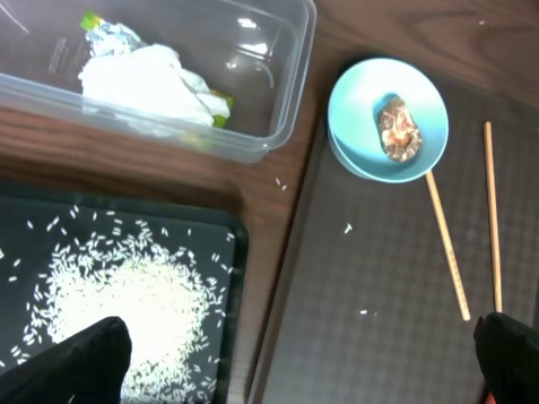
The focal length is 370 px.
- What does the blue bowl measure across (centimeters)? No need to be exact.
= 12
- Depth estimate for the blue bowl, please. Use centimeters. No need to be exact.
= 37
- Quick one: depth of the black tray at pixel 367,345 (centimeters)? No need to be exact.
= 36
- Measure how far the black tray at pixel 367,345 and the blue bowl at pixel 381,78 are from each other. Use centimeters. No need to be exact.
= 27
